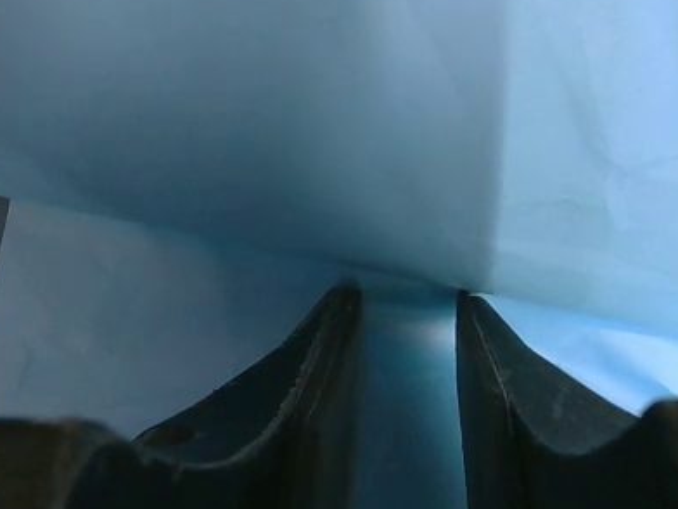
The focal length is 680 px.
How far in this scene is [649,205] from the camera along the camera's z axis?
164 millimetres

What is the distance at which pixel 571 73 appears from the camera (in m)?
0.156

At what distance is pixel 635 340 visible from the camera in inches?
6.77

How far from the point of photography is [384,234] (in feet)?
0.507

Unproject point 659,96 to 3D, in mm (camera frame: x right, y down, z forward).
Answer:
(81, -40, 162)

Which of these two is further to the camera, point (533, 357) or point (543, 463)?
point (533, 357)

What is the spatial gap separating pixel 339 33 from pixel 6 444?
0.402 feet

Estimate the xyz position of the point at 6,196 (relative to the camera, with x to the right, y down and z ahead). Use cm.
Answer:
(-6.5, -1.2, 14.2)

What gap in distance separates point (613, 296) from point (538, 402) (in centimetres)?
9.5

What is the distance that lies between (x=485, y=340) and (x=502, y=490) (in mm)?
39

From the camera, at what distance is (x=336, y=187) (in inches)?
5.91

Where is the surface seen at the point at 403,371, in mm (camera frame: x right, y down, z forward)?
(15, 27, 157)

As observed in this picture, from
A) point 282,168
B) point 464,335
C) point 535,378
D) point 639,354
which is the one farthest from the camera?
point 639,354

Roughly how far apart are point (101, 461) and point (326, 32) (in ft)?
0.397

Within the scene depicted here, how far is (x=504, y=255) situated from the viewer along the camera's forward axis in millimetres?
161

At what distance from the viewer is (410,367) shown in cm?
15.8

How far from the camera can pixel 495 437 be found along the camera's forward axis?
0.081 m

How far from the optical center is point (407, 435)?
0.158 metres

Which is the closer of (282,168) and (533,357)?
(533,357)

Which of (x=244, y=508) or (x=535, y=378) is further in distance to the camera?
(x=535, y=378)

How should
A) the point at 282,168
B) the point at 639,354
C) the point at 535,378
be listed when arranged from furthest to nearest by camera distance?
the point at 639,354 > the point at 282,168 > the point at 535,378

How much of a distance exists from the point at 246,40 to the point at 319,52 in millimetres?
15

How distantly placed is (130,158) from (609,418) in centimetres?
10.6
